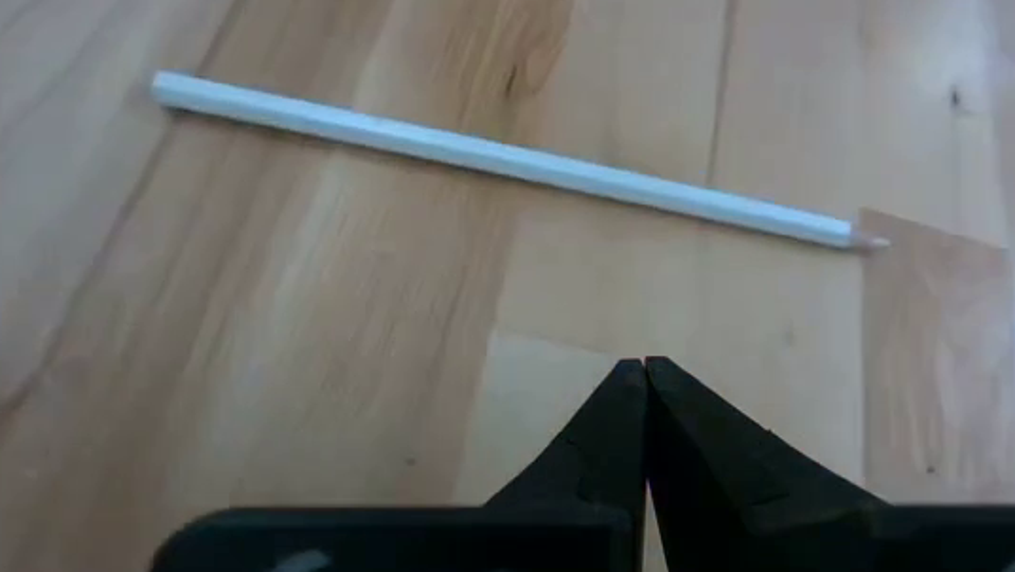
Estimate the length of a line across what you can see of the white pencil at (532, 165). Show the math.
Actual size ≈ 17.9 cm
Edge pixels: (151, 85), (887, 241)
Apparent size = √((887 - 151)² + (241 - 85)²) = 752 px
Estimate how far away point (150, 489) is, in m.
0.106
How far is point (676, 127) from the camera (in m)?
0.161
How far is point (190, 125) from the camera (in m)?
0.132
